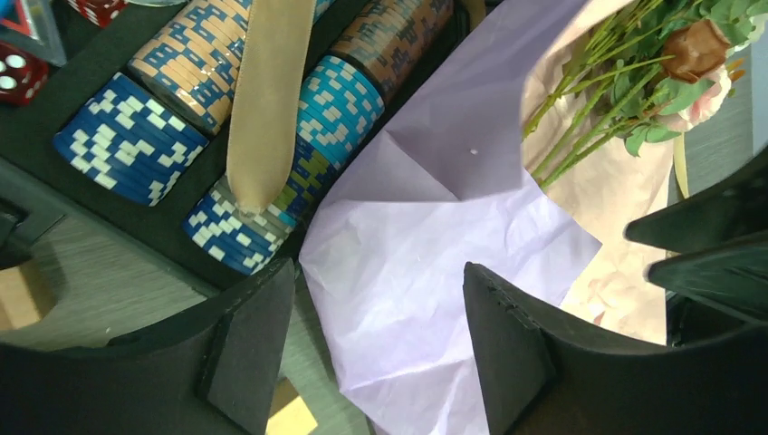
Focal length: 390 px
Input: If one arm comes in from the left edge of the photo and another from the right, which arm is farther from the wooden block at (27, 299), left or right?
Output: Right.
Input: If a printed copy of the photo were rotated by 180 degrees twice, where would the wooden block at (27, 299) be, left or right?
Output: Left.
